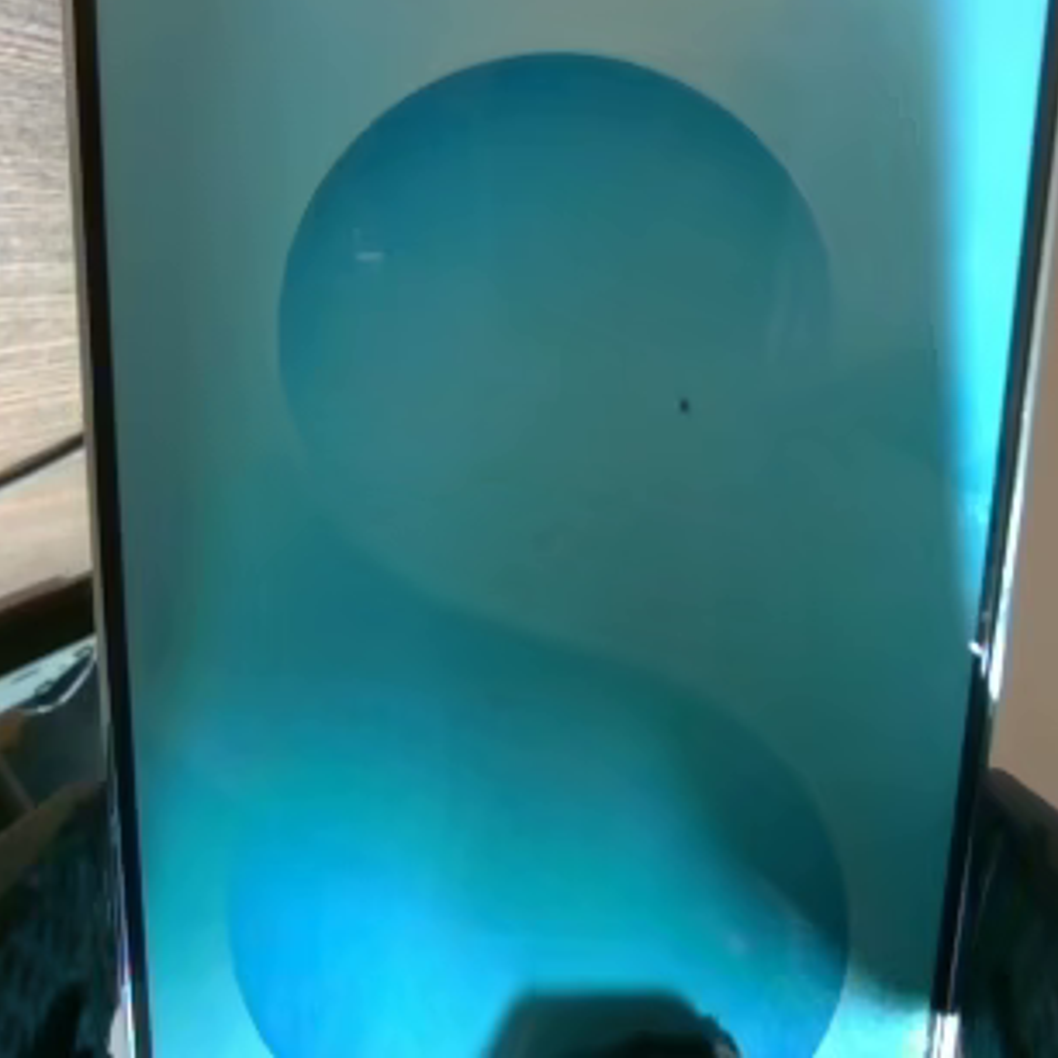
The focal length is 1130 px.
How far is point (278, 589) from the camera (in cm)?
8.7
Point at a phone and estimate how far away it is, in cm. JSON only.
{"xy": [572, 91], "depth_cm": 8.0}
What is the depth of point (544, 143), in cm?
8.1
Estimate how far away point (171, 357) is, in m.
0.08
